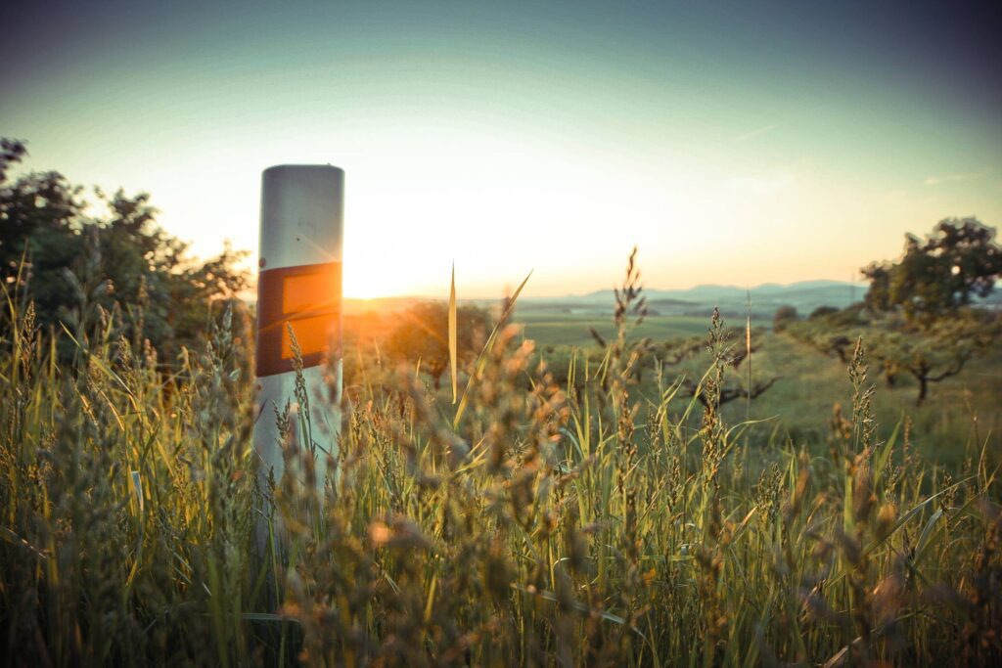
Question: gripper aperture needed for the white bollard @ <298, 306>?
Answer: 11.6 cm

Question: For a two-finger grasp, how wide is the orange reflective stripe on bollard @ <297, 311>?
Answer: 13.1 cm

Question: How big is the bollard top cap along its longest side?
Answer: 11.9 cm

